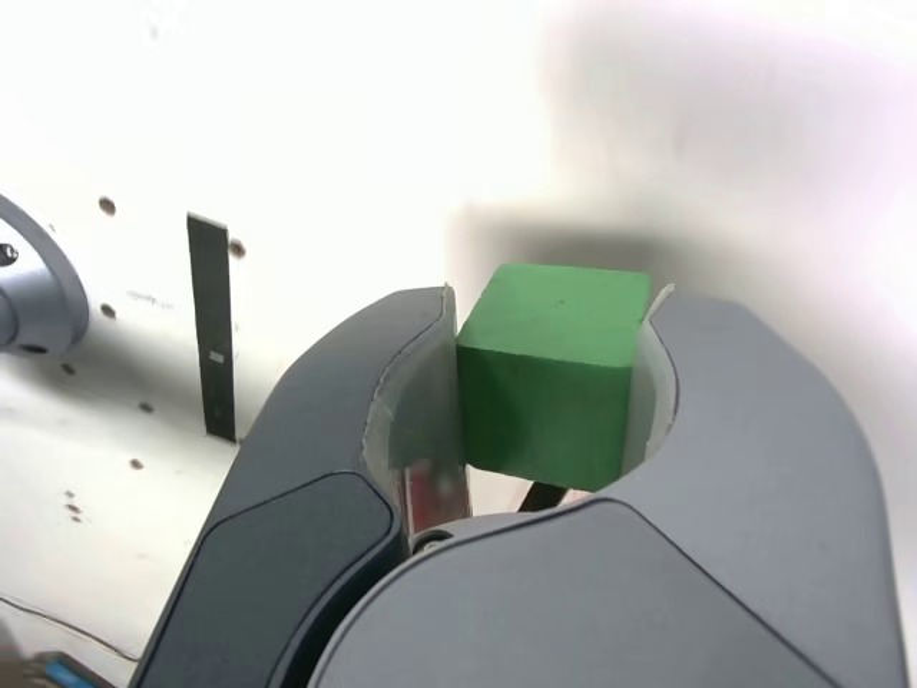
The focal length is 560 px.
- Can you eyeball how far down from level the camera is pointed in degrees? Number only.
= 51
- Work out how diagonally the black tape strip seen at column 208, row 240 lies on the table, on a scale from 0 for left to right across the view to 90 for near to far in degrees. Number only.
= 77
